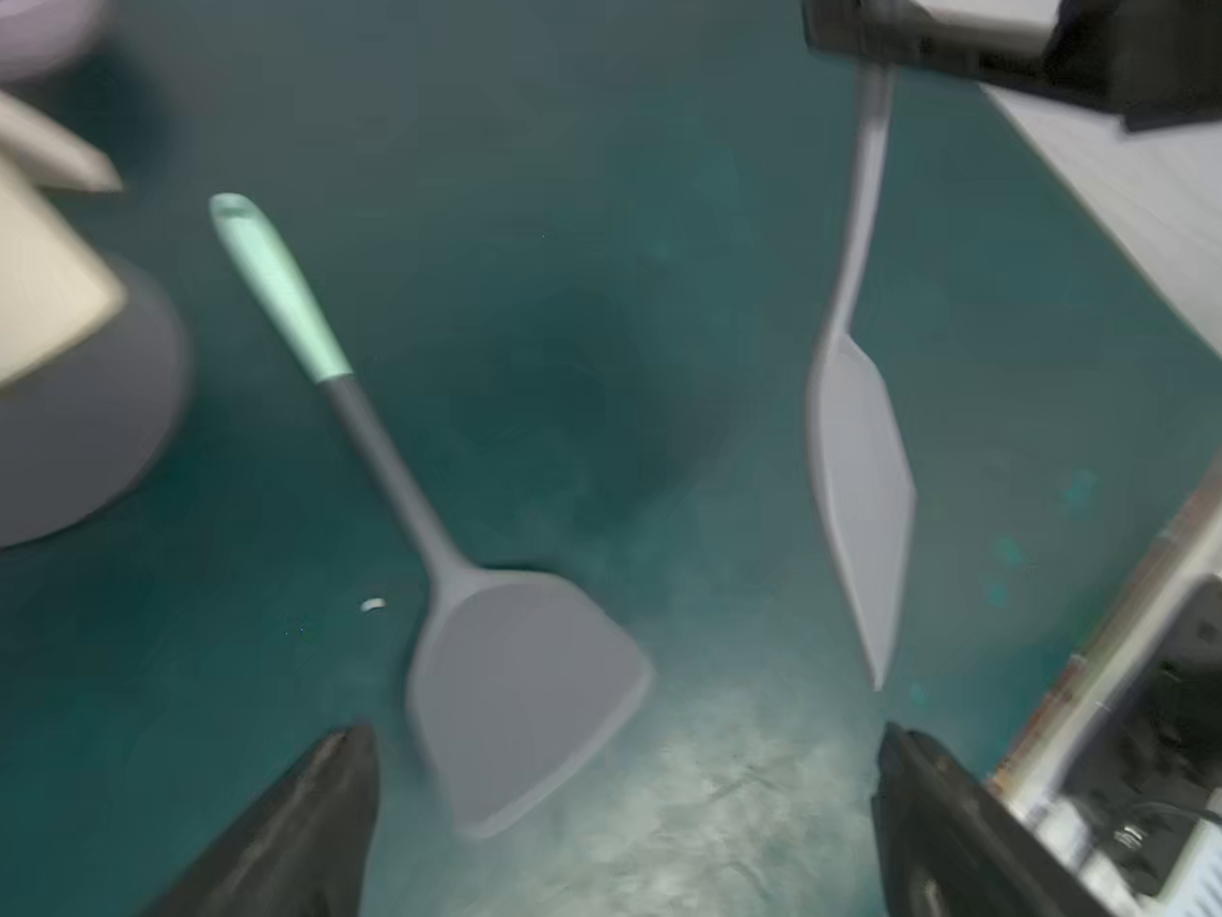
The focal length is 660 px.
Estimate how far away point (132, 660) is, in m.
0.269
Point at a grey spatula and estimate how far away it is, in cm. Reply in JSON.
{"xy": [529, 677], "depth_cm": 28.6}
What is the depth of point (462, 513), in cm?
32.4
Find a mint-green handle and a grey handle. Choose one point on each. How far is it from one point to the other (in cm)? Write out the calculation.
Mint-green handle: pixel (250, 238), depth ≈ 33.7 cm
Grey handle: pixel (445, 563), depth ≈ 30.9 cm
Offset across the image ≈ 18.4 cm
Depth offset = 33.7 - 30.9 = 2.8 cm
Straight-line distance = √(offset across the image² + depth offset²) = √(18.4² + 2.8²) = 18.6 cm
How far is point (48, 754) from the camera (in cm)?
25.1
